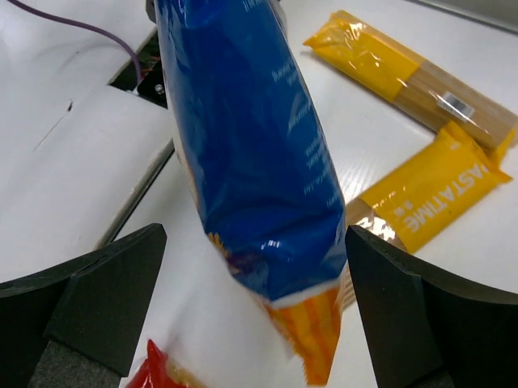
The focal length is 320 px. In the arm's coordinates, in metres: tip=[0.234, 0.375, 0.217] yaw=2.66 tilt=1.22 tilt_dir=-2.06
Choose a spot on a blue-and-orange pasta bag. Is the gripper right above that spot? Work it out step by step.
Blue-and-orange pasta bag: pixel (251, 141)
Going straight down, the gripper lands at: (253, 232)
Offset right in the image ≈ 0.000 m
Offset up in the image ≈ 0.023 m
Image right, in the arm's axes = (cos(yaw), sin(yaw)) = (cos(2.66), sin(2.66)) = (-0.886, 0.463)
Image up, in the arm's axes = (-sin(yaw), cos(yaw)) = (-0.463, -0.886)
Move = offset right × image right + offset up × image up = 0.000 × (-0.886, 0.463) + 0.023 × (-0.463, -0.886) = (-0.011, -0.020) m
Target = tip + move = (0.234, 0.375) + (-0.011, -0.020) = (0.223, 0.355) m
Length of the move = √((-0.011)² + (-0.020)²) = 0.023 m
Lined up (within 0.02 m)? 0.023 ≥ 0.02, so no
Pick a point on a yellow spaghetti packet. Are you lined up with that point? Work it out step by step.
Yellow spaghetti packet: pixel (450, 175)
Going straight down, the gripper lands at: (253, 232)
Offset right in the image ≈ 0.211 m
Offset up in the image ≈ 0.104 m
Image right, in the arm's axes = (cos(yaw), sin(yaw)) = (cos(2.66), sin(2.66)) = (-0.886, 0.463)
Image up, in the arm's axes = (-sin(yaw), cos(yaw)) = (-0.463, -0.886)
Move = offset right × image right + offset up × image up = 0.211 × (-0.886, 0.463) + 0.104 × (-0.463, -0.886) = (-0.235, 0.006) m
Target = tip + move = (0.234, 0.375) + (-0.235, 0.006) = (-0.001, 0.381) m
Length of the move = √((-0.235)² + 0.006²) = 0.235 m
Lined up (within 0.02 m)? 0.235 ≥ 0.02, so no
